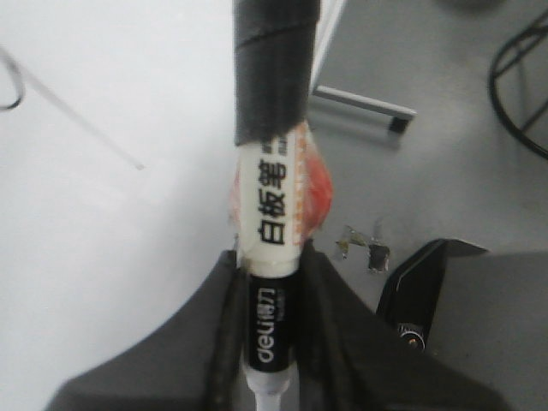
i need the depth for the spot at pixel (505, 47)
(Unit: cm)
That's 142.5 centimetres.
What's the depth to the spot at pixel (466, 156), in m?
I'd say 1.278 metres.
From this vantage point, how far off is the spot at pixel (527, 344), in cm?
It's 55.6 centimetres away.
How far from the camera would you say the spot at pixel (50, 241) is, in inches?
I'd say 11.7 inches.
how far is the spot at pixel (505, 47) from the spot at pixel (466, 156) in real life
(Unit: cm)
45.0 centimetres
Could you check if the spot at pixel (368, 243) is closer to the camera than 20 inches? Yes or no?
No
